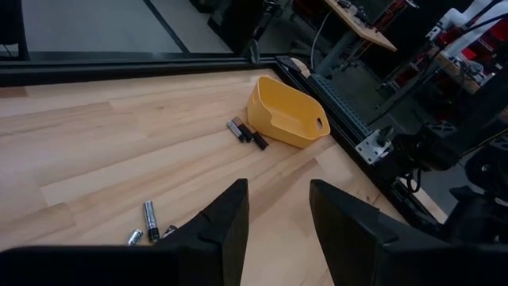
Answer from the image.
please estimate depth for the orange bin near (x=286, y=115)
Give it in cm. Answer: 53.4 cm
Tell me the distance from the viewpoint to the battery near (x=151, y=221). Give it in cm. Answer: 26.9 cm
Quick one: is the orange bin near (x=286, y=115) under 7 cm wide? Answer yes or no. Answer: No
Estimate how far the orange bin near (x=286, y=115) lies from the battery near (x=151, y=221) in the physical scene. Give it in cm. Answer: 34.7 cm
